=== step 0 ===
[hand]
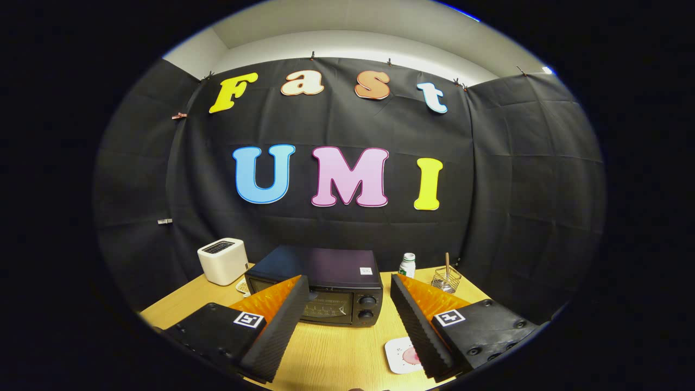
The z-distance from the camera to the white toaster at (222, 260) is 48.1 cm.
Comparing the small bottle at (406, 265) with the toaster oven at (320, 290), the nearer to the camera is the toaster oven.
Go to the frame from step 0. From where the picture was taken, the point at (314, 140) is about 80.2 cm away.
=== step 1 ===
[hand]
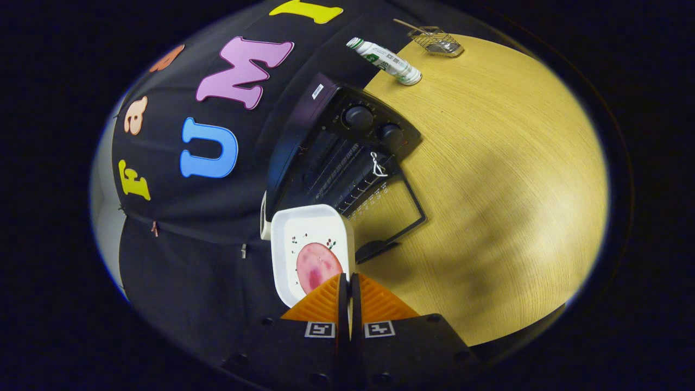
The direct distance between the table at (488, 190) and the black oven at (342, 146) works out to 33.0 cm.
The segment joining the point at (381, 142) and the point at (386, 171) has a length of 6.3 cm.
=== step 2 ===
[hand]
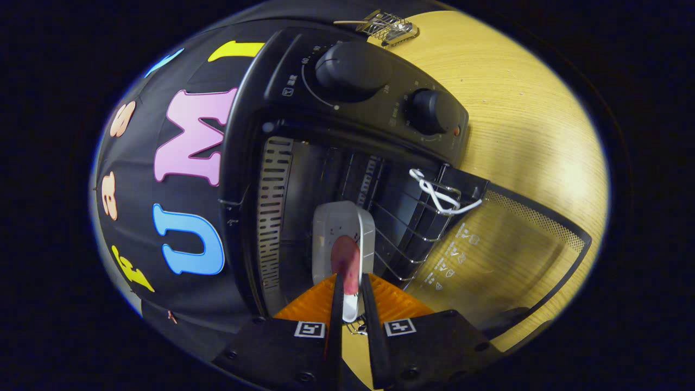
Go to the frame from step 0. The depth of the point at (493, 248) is 78.4 cm.
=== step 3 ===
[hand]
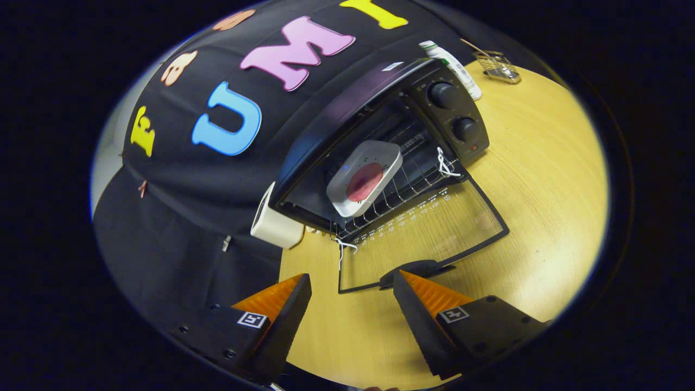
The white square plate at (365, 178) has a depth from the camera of 30.4 cm.
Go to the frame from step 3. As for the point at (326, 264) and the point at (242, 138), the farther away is the point at (242, 138).
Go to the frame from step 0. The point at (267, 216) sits 79.5 cm from the camera.
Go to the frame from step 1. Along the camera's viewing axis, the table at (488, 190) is 18.7 cm out.
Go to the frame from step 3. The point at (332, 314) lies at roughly 28.7 cm from the camera.
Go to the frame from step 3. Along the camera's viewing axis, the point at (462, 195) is 23.1 cm out.
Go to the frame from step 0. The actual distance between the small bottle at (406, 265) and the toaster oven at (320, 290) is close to 30.1 cm.
